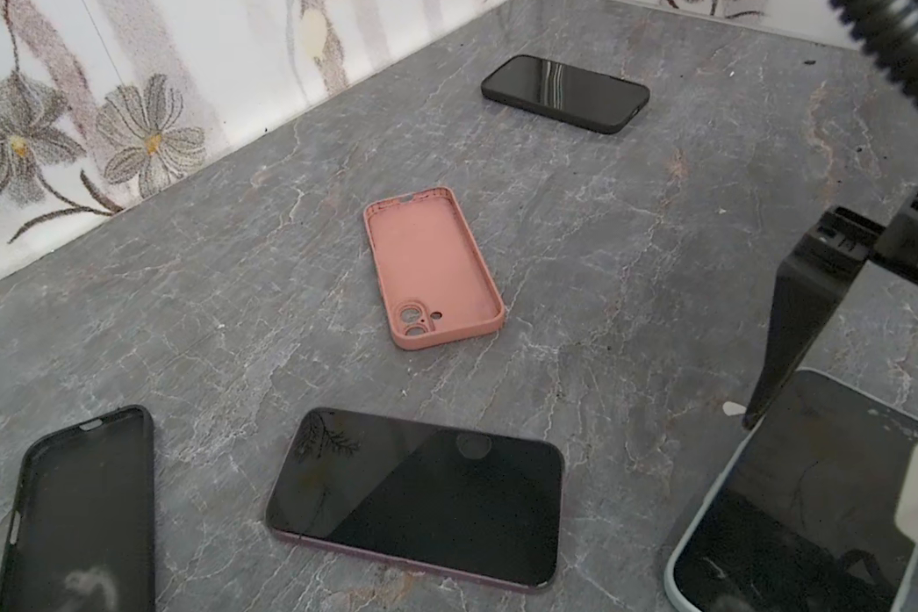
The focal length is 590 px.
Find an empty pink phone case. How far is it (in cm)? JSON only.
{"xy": [430, 272], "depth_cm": 41.8}
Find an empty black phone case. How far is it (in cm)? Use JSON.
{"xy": [83, 509], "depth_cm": 32.2}
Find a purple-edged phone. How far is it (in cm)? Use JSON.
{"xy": [421, 492], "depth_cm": 29.6}
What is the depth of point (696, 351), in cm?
34.5
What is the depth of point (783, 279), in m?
0.210
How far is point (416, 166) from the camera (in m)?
0.520
